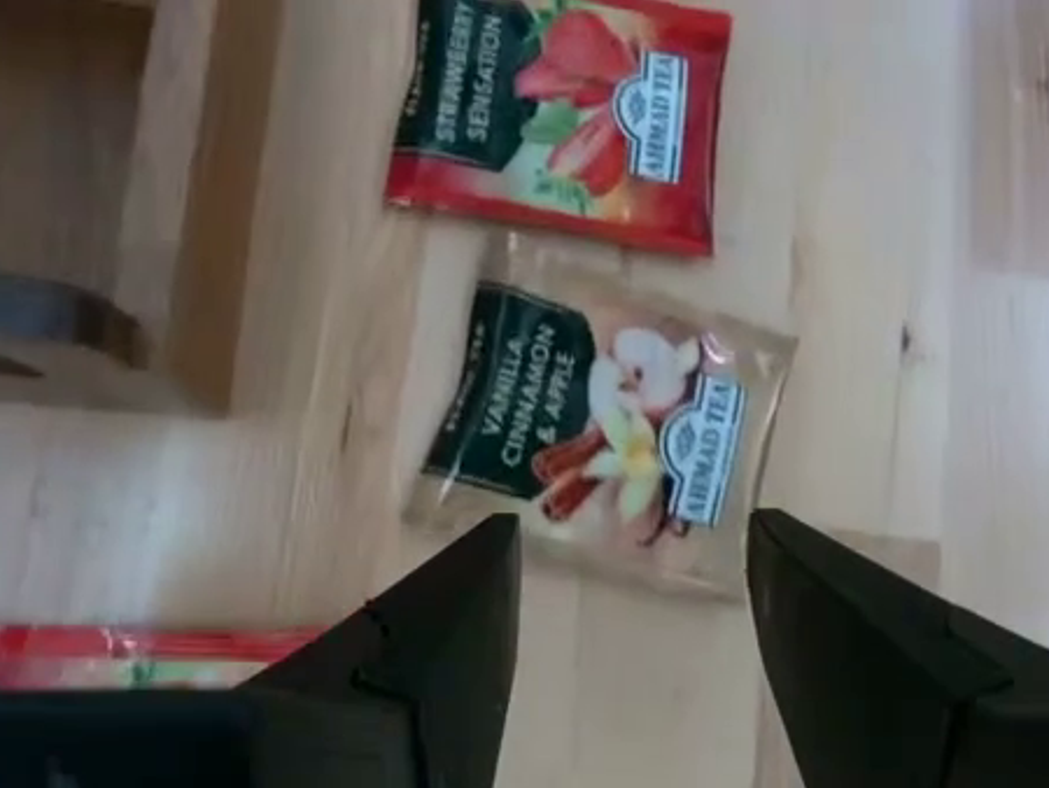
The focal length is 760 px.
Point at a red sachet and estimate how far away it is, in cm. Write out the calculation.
Location: (562, 99)
Edge pixels: (412, 81), (717, 134)
Apparent size = √((717 − 412)² + (134 − 81)²) = 310 px
True size ≈ 7.3 cm
Distance = focal length × true size / apparent size = 760 × 7.3 / 310 = 17.9 cm
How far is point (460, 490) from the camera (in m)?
0.159
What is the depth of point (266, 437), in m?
0.152
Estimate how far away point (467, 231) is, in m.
0.168
